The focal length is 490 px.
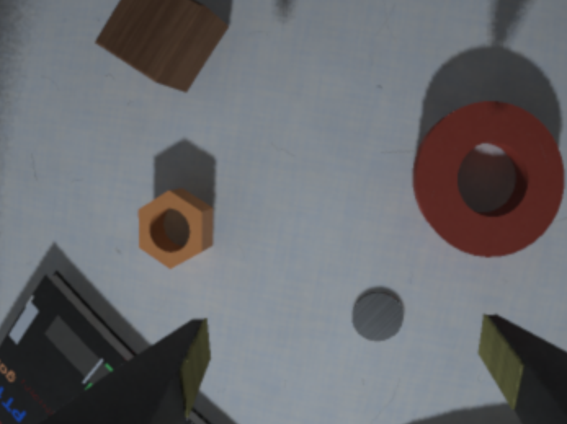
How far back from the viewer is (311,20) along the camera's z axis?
216mm

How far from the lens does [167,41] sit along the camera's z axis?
190mm

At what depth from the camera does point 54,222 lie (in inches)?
9.92

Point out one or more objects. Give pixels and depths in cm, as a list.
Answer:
- book (44,379): 25.3 cm
- nut (159,237): 23.2 cm
- cube (162,33): 19.0 cm
- coin (378,317): 22.5 cm

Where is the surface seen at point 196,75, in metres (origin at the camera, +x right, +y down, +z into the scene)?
(-0.042, -0.066, 0.227)

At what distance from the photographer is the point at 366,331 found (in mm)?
227

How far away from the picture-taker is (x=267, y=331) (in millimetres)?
237

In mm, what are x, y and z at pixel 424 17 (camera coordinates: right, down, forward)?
(64, -91, 207)

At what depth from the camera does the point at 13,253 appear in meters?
0.260

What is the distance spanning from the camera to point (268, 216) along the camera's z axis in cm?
23.0

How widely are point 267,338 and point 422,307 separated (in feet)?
0.255

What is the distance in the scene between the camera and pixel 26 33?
243 millimetres

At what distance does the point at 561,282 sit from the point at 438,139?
0.318 feet
